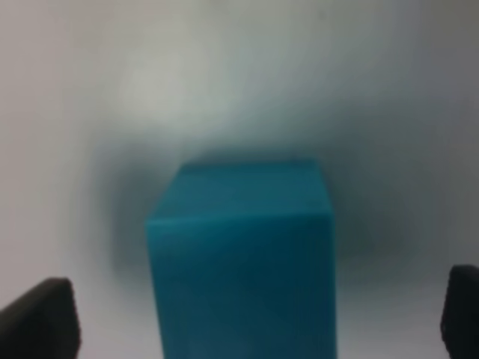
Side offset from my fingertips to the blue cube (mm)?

left: 2

